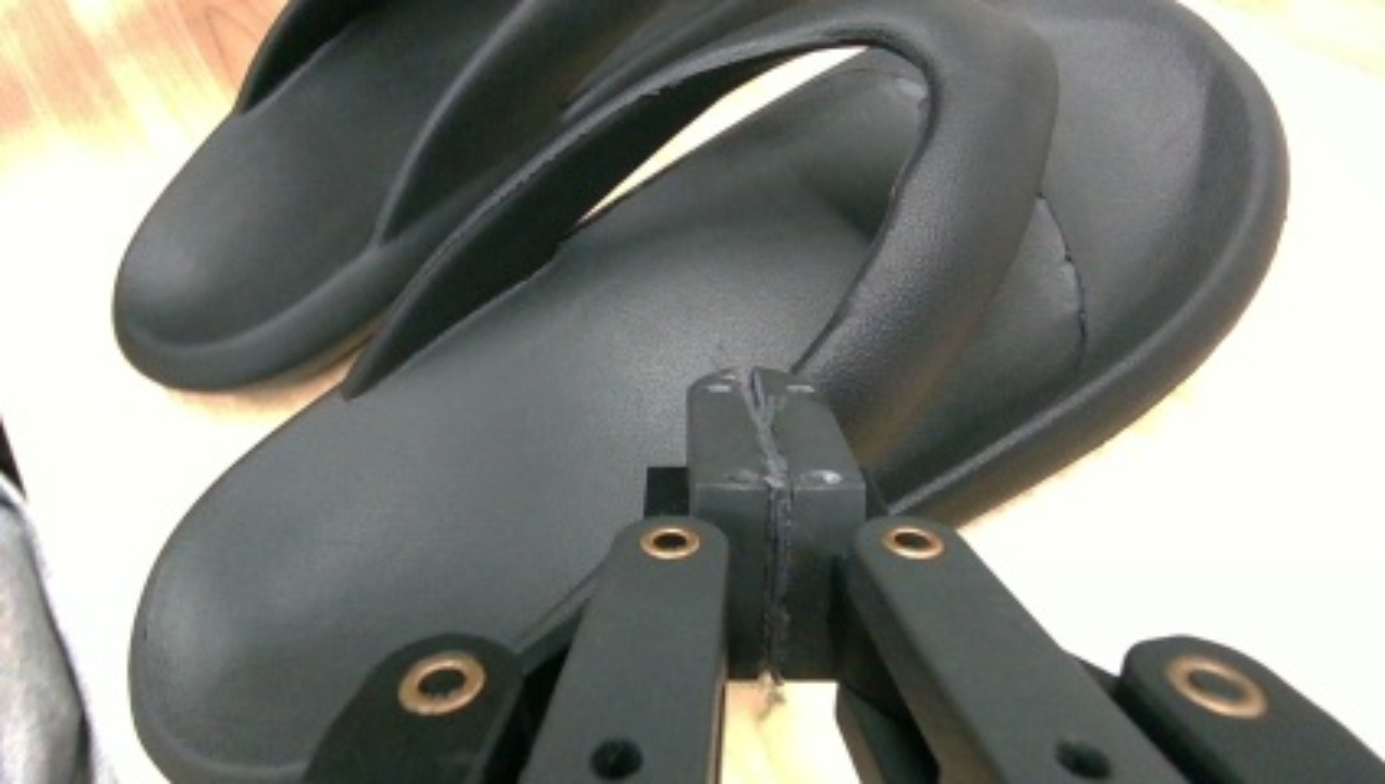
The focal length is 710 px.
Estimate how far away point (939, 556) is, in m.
0.07
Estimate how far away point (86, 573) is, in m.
0.19
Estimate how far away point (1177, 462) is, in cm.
15.0
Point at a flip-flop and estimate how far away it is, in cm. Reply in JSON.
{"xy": [416, 517], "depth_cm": 16.5}
